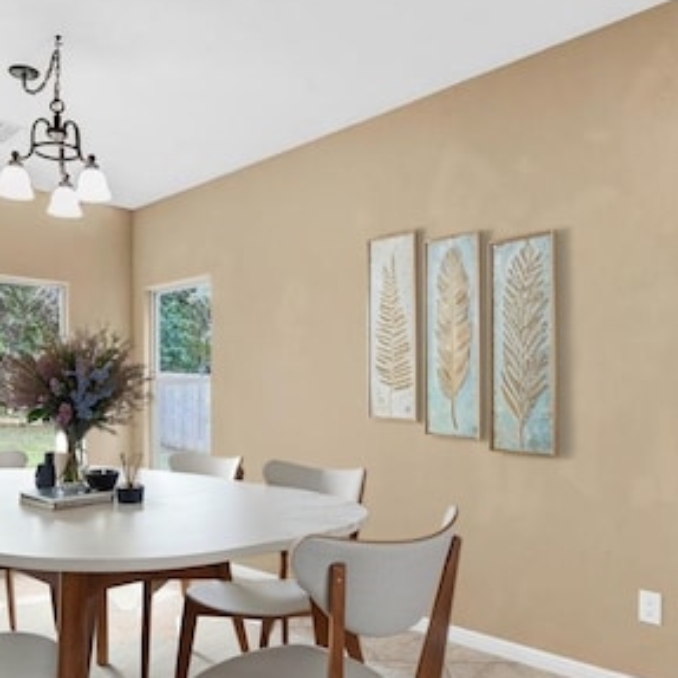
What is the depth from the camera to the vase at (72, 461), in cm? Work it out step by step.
Edge pixels: (69, 431), (71, 485)
Physical span parallel to the image plane ≈ 16.6 cm
Apparent span = √((71 − 69)² + (485 − 431)²) = 54 px
Focal length ≈ 720 px
Depth = focal length × physical span ÷ apparent span = 720 × 16.6 ÷ 54 = 221.3 cm
